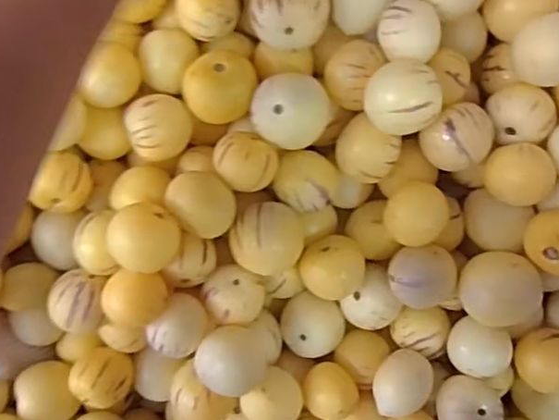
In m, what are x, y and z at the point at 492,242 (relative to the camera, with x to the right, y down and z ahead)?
(0.164, 0.025, 0.469)

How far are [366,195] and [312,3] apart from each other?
0.153 metres

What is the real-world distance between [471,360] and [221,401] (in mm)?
193

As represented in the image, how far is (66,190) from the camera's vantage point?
0.430m

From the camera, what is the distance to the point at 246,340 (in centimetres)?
44.7

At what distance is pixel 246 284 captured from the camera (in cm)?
45.6

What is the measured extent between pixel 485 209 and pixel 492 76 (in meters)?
0.101

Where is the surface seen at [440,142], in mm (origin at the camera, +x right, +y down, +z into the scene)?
(113, -48, 426)

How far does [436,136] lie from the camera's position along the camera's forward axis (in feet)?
1.396

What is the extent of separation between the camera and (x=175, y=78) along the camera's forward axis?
0.447 meters

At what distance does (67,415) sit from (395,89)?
370 millimetres

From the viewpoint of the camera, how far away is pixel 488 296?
0.435 metres

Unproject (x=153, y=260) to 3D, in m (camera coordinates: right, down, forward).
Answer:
(-0.086, 0.034, 0.418)

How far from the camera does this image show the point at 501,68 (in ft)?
1.488

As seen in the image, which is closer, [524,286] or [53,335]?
[524,286]

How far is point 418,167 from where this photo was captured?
17.87 inches

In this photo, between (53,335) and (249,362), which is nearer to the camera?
(249,362)

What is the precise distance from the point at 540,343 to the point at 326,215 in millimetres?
190

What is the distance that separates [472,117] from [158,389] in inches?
12.63

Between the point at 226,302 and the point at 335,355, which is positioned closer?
the point at 226,302

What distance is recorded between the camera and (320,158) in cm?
45.0
